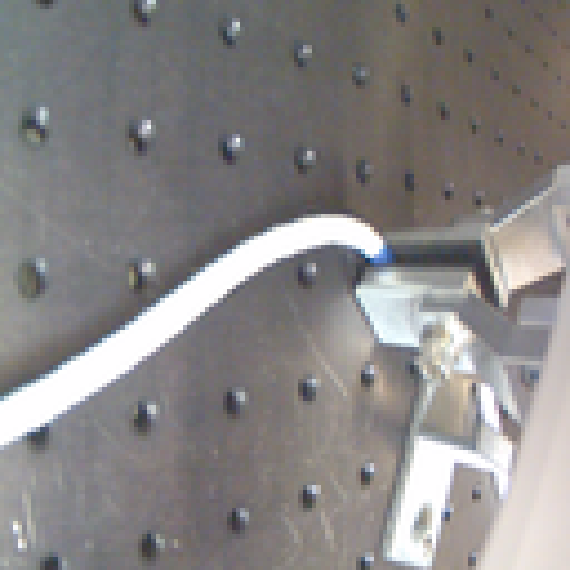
Judging by eye, pixel [171, 545] is 108 millimetres from the camera.
Judging by eye, pixel [24, 500] is 87 millimetres from the camera.
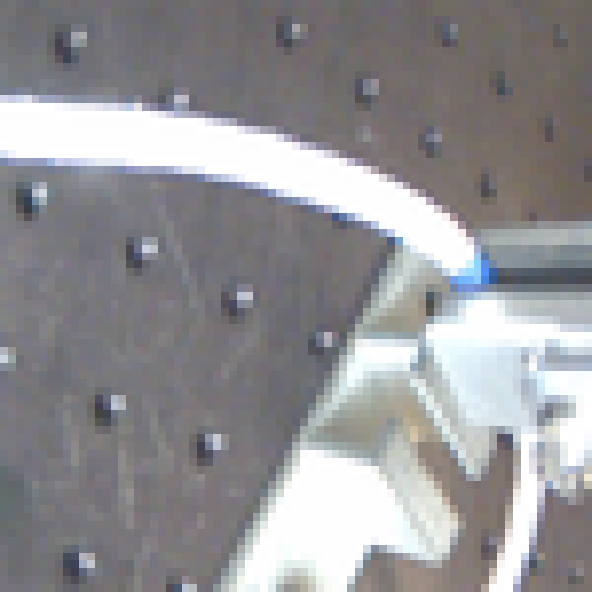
Judging by eye, pixel [35, 209] is 156 millimetres from the camera.
Judging by eye, pixel [359, 524] is 194 millimetres from the camera.
